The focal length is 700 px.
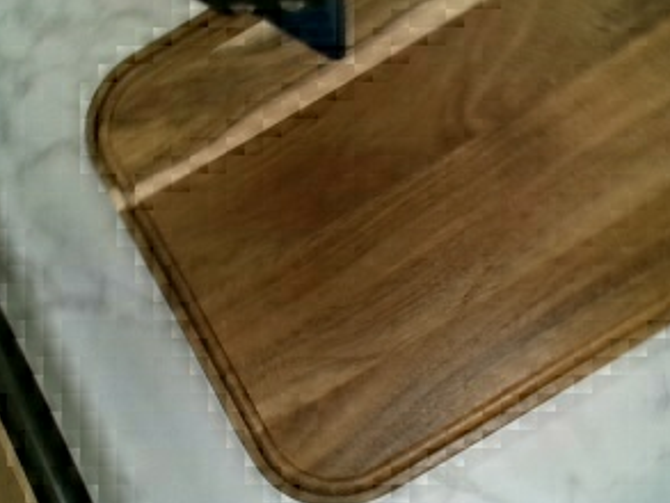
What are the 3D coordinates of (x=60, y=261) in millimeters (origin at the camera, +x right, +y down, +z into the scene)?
(-170, 6, 451)

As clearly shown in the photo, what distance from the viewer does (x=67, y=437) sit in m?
0.427

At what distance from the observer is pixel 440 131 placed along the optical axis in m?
0.426

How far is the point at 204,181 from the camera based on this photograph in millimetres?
440

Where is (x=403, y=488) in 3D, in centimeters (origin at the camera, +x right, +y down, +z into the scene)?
(3.9, 13.5, 40.5)

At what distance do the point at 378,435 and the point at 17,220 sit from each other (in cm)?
26.4

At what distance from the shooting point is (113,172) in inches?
17.82

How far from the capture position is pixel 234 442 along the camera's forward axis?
417 millimetres

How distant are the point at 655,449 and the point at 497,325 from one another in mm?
113

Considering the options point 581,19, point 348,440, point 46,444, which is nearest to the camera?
point 46,444

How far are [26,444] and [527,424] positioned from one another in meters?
0.262

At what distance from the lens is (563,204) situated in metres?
0.409

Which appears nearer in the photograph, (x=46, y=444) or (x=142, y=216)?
(x=46, y=444)

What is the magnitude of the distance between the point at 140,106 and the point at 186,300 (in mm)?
132

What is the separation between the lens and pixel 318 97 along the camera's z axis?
1.448 ft

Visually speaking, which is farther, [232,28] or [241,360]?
[232,28]

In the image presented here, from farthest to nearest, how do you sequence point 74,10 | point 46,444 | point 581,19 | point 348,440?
point 74,10 → point 581,19 → point 348,440 → point 46,444

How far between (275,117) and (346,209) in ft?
0.248

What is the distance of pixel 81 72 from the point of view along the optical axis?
47.7 centimetres

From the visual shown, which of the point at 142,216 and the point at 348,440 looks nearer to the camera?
the point at 348,440

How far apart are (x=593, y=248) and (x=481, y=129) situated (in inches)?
3.82

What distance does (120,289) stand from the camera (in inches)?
17.41

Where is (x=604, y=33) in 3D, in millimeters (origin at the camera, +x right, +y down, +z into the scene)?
(168, -136, 429)
